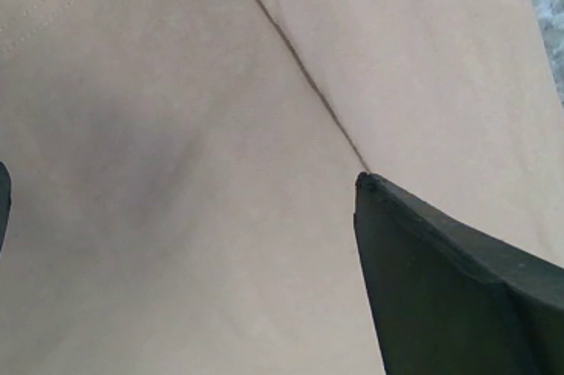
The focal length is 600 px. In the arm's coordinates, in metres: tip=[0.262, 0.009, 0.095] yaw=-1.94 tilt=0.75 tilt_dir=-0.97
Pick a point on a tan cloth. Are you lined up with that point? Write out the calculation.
Tan cloth: pixel (292, 11)
Spot straight below the gripper: (81, 100)
Gap right in the image ≈ 0.089 m
Gap up in the image ≈ 0.029 m
Image right, in the arm's axes = (cos(yaw), sin(yaw)) = (cos(-1.94), sin(-1.94)) = (-0.361, -0.933)
Image up, in the arm's axes = (-sin(yaw), cos(yaw)) = (0.933, -0.361)
Move = gap right × image right + gap up × image up = 0.089 × (-0.361, -0.933) + 0.029 × (0.933, -0.361) = (-0.005, -0.094) m
New position = tip + move = (0.262, 0.009) + (-0.005, -0.094) = (0.257, -0.085) m
Length of the move = √((-0.005)² + (-0.094)²) = 0.094 m
Lined up (within 0.02 m)? 0.094 ≥ 0.02, so no
